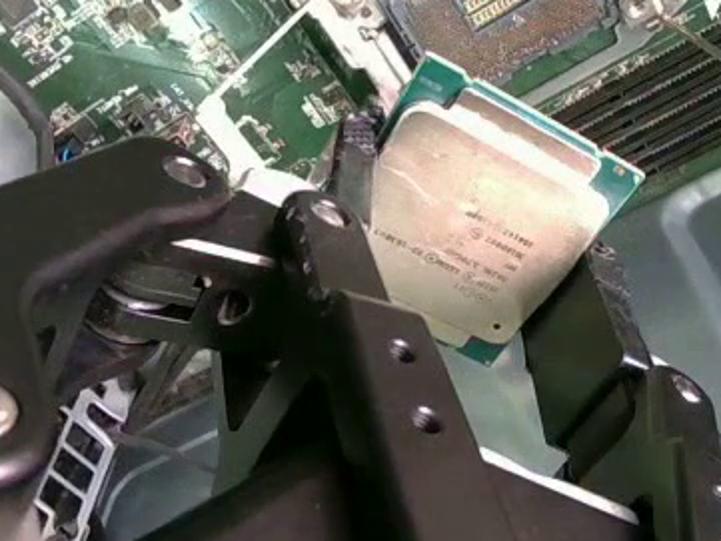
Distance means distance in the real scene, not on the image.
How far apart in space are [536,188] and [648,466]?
5.8cm

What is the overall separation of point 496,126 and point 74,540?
216mm

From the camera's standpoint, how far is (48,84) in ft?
0.826

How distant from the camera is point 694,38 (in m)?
0.231

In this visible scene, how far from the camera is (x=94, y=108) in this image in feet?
0.839

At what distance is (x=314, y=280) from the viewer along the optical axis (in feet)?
0.322

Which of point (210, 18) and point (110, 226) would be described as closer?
point (110, 226)

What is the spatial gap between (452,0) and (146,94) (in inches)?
3.92

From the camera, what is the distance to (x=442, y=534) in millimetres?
66

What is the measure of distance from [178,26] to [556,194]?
0.145m

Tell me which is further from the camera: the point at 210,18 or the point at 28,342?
the point at 210,18

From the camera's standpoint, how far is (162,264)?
0.103 meters

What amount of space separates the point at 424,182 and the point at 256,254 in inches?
1.70

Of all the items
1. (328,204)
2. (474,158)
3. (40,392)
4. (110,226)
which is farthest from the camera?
(474,158)

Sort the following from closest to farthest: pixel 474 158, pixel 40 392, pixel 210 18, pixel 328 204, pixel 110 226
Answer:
pixel 40 392 → pixel 110 226 → pixel 328 204 → pixel 474 158 → pixel 210 18

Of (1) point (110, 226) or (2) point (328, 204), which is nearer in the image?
(1) point (110, 226)

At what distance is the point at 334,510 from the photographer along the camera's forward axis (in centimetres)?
7.3

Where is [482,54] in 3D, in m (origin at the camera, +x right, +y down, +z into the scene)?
(0.037, -0.065, 0.238)

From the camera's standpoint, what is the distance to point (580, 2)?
22.8cm

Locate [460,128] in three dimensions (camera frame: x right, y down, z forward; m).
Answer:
(0.018, -0.025, 0.139)

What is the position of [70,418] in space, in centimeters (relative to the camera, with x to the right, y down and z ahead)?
(-10.8, 5.5, 30.2)

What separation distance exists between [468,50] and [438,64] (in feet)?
0.349

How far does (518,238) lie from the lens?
0.484 ft
